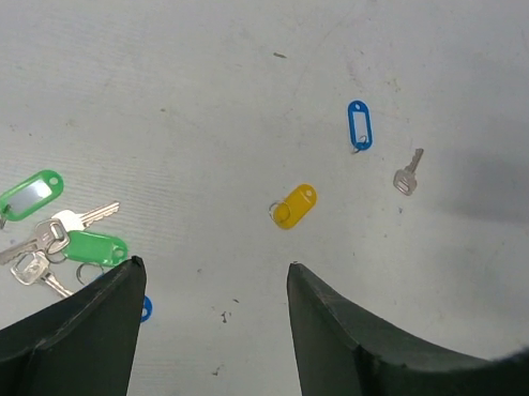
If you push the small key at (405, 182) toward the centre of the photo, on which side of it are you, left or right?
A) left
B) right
B)
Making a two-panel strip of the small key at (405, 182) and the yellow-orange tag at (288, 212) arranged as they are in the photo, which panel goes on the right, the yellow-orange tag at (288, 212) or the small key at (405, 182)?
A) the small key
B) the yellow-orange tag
A)
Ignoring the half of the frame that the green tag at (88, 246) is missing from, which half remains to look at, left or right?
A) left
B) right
A)
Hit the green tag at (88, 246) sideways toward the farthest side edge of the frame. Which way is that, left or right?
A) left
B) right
B)
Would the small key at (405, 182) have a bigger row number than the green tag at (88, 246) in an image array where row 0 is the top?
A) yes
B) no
B)
